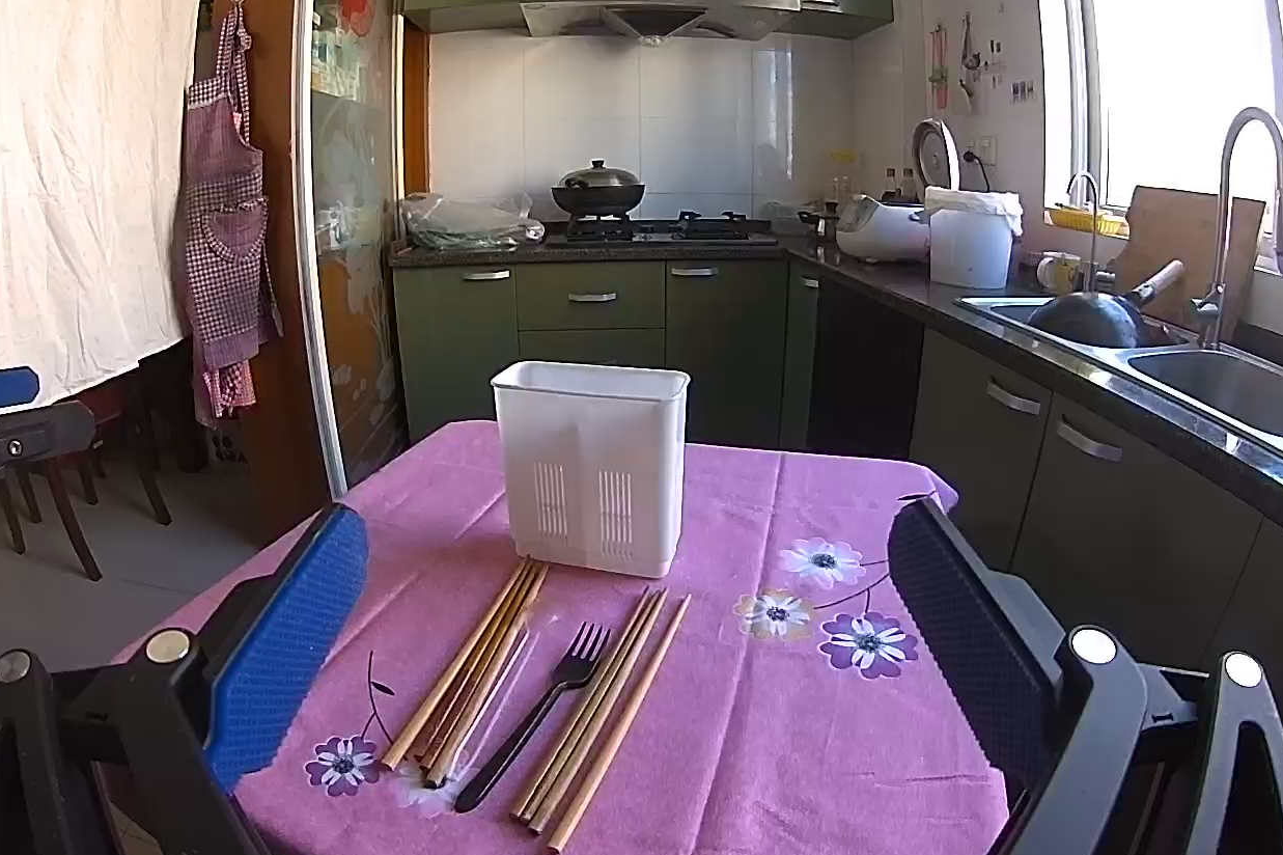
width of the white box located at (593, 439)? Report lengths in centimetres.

Around 14.0 cm across.

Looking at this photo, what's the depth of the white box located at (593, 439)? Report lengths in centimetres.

It's 46.3 cm away.

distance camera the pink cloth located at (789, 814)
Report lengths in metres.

Roughly 0.261 m from the viewpoint.

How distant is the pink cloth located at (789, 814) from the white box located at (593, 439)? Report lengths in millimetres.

They're about 291 mm apart.

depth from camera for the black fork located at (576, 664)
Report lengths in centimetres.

Close to 38.8 cm.

